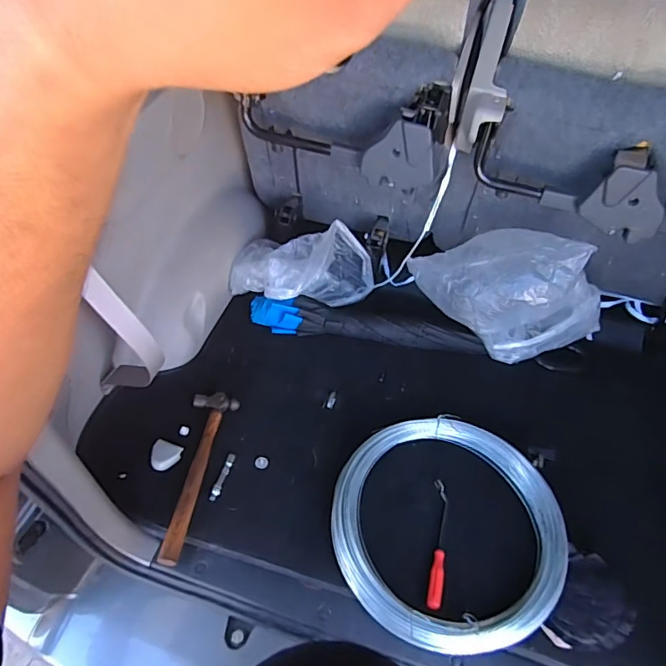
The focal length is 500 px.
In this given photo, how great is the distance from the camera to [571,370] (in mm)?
1176

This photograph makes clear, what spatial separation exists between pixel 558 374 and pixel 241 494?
77.6cm

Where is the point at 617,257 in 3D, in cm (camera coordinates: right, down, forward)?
(69.7, -18.4, 121.5)

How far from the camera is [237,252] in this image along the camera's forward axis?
1251 mm

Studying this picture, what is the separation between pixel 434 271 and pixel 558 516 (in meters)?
0.57

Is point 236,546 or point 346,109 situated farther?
point 346,109

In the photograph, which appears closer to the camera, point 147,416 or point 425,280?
point 147,416

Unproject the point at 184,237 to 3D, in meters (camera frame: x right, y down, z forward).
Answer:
(-0.334, -0.215, 1.121)

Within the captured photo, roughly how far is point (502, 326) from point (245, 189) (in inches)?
29.52

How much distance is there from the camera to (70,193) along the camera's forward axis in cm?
14.7

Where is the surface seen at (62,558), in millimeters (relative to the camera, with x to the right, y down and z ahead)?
(-456, 380, 837)

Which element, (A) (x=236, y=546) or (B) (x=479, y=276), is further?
(B) (x=479, y=276)

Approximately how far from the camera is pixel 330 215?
1355 mm

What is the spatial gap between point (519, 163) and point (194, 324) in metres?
0.78

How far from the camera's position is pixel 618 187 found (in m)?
0.88

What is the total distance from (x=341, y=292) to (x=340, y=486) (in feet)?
1.74

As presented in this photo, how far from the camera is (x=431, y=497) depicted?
3.108 ft

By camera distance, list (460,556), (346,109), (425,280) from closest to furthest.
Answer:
(460,556)
(346,109)
(425,280)

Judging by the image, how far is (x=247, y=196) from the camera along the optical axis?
4.410 feet

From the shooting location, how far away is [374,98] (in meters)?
0.97

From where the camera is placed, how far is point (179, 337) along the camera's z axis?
1121 millimetres

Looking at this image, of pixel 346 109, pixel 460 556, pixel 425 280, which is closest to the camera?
pixel 460 556

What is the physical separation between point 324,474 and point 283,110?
77.4 centimetres
